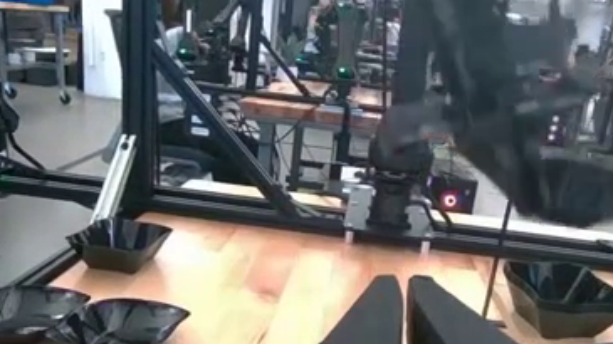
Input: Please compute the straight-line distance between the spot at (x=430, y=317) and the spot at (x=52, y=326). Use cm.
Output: About 40.1 centimetres, straight-line.
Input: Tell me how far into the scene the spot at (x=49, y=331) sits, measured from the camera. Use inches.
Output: Depth: 16.2 inches.
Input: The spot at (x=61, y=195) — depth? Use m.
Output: Estimated at 0.790 metres.
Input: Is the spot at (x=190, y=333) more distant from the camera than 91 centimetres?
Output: no
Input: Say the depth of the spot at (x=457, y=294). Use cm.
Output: The camera is 55.3 centimetres from the spot at (x=457, y=294).
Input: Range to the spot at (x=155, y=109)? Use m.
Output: Somewhere near 0.727 metres.
